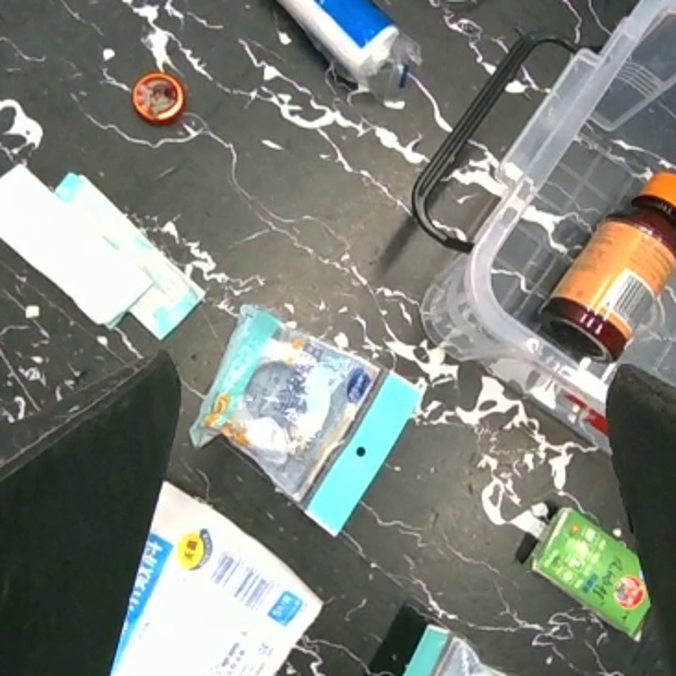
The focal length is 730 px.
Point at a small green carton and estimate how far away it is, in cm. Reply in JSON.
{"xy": [580, 558], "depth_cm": 34.8}
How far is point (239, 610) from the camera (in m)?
0.327
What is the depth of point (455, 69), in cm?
39.7
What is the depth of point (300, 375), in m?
0.346
